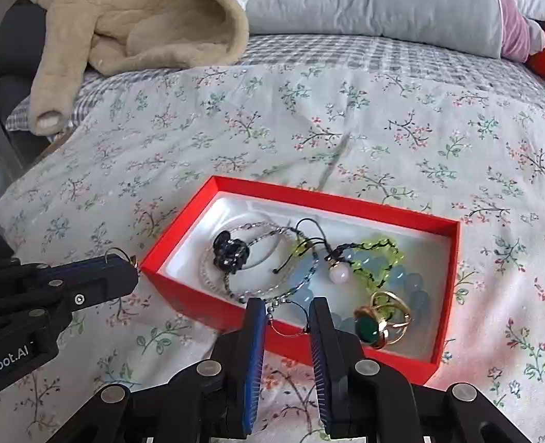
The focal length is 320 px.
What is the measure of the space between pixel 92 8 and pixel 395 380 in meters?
1.08

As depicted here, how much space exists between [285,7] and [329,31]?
0.369 ft

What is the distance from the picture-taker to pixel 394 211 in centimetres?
18.2

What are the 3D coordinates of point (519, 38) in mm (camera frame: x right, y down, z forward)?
(487, -372, 412)

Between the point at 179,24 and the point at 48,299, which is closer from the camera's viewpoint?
the point at 48,299

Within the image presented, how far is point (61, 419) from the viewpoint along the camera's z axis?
0.534 feet

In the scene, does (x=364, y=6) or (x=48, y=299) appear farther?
(x=364, y=6)

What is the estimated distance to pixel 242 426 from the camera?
0.06m

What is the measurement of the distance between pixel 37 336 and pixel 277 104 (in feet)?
1.28

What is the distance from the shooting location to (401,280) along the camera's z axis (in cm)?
16.2

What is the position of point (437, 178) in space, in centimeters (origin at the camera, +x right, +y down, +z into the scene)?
(16.5, -4.4, 28.9)

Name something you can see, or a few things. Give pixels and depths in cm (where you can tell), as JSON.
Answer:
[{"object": "green stone", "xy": [370, 326], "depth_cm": 13.2}, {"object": "beige fleece garment", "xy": [143, 8], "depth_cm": 72.5}, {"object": "red box", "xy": [184, 246], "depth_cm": 21.3}, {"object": "thin gold hoop", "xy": [287, 328]}]

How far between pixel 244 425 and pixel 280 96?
0.41m

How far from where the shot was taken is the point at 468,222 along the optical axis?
22.8 cm

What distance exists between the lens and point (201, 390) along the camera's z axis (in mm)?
67

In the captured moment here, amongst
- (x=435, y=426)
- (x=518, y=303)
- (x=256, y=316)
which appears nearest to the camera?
(x=435, y=426)

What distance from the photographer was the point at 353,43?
0.54 meters

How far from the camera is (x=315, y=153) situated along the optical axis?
1.167 ft
